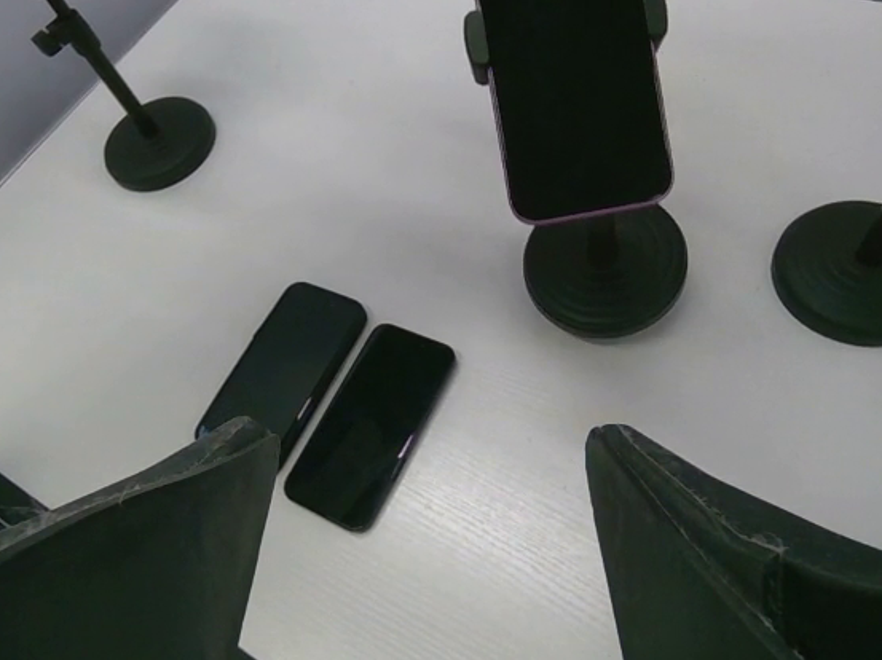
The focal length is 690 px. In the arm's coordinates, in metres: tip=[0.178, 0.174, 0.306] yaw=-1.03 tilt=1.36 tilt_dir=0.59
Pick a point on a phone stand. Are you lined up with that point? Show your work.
Phone stand: at (865, 271)
Spot straight below the gripper: (533, 603)
Offset right in the picture ≈ 0.236 m
Offset up in the picture ≈ 0.205 m
Picture right, in the arm's axes = (cos(yaw), sin(yaw)) = (cos(-1.03), sin(-1.03)) = (0.515, -0.857)
Picture up, in the arm's axes = (-sin(yaw), cos(yaw)) = (0.857, 0.515)
Move = offset right × picture right + offset up × picture up = 0.236 × (0.515, -0.857) + 0.205 × (0.857, 0.515) = (0.297, -0.097) m
Target = tip + move = (0.178, 0.174) + (0.297, -0.097) = (0.475, 0.077) m
Distance to move = √(0.297² + (-0.097)²) = 0.312 m
Lined up (within 0.02 m)? 0.312 ≥ 0.02, so no
